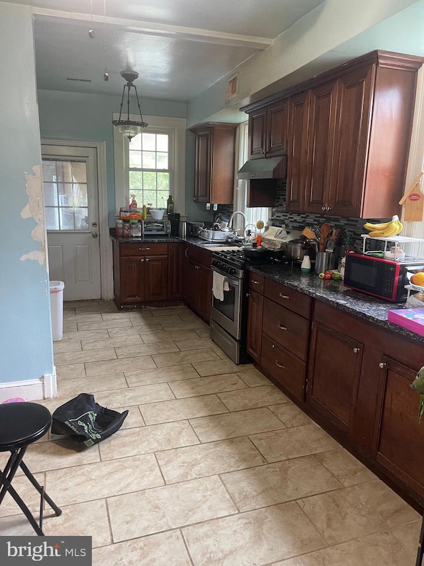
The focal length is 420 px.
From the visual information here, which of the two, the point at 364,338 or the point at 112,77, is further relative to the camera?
the point at 112,77

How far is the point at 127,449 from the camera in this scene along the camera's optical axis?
245 centimetres

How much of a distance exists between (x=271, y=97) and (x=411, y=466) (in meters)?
2.97

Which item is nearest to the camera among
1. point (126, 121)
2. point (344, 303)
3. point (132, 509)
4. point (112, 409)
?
point (132, 509)

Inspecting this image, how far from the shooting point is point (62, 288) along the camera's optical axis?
4051 mm

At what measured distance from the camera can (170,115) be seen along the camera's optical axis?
5.56m

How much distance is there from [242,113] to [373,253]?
260 cm

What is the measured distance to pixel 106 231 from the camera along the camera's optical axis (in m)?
5.54

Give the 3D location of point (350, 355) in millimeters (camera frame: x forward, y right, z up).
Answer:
(2316, 764, -401)

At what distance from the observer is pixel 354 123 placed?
2.72 meters

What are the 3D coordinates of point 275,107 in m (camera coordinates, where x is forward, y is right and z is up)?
(3.64, 0.55, 1.52)

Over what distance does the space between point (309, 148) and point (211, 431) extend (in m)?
2.17

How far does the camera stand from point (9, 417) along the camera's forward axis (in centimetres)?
170

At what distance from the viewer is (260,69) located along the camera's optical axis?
3.43 meters

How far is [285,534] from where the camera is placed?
1853 millimetres

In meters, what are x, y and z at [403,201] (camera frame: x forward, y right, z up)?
(2.70, 1.23, 0.52)

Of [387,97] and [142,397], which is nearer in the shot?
[387,97]

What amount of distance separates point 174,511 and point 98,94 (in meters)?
4.85

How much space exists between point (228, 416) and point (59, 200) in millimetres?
3797

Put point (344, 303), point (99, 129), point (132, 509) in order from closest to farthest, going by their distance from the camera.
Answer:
point (132, 509)
point (344, 303)
point (99, 129)

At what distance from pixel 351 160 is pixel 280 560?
229 cm

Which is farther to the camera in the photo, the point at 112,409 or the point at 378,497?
the point at 112,409

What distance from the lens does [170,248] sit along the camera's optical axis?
519cm
